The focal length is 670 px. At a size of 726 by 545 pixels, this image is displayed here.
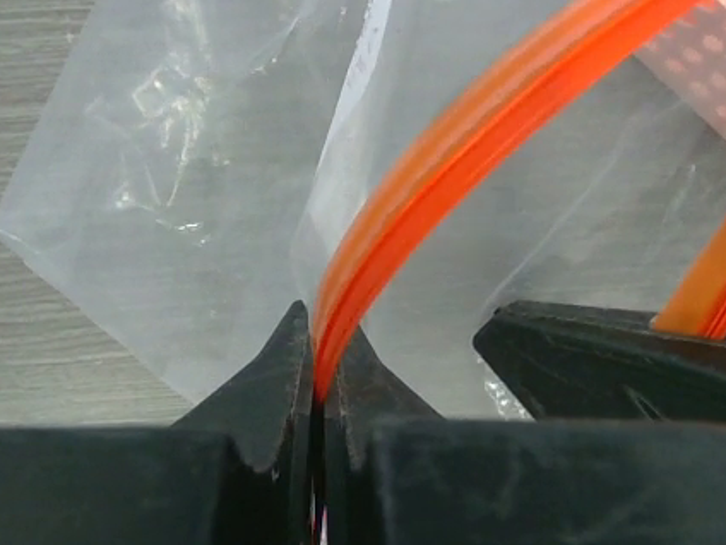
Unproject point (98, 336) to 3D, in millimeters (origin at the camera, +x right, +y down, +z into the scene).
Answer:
(-122, 30, 304)

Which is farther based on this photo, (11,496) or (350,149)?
(350,149)

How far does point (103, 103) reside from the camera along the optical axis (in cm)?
30.5

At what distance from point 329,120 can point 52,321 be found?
15.8 centimetres

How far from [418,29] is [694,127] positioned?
0.136 m

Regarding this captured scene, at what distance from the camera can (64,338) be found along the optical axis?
0.303 meters

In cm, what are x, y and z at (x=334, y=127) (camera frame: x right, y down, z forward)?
(-1.3, -6.7, 31.0)

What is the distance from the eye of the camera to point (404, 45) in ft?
1.014

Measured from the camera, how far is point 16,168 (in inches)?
11.94

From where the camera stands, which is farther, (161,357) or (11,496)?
(161,357)

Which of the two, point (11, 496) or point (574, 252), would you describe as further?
point (574, 252)

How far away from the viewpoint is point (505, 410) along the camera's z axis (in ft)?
1.024

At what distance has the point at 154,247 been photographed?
30.7 cm

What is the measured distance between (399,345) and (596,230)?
0.345 ft

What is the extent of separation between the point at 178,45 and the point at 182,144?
0.155 feet

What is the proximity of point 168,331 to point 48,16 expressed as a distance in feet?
0.525

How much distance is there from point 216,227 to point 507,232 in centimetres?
13.5

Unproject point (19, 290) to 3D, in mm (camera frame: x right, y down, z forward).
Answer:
(-159, 8, 303)

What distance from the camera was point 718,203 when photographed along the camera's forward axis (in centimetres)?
31.7

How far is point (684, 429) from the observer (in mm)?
36

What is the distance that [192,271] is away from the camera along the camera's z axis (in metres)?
0.309
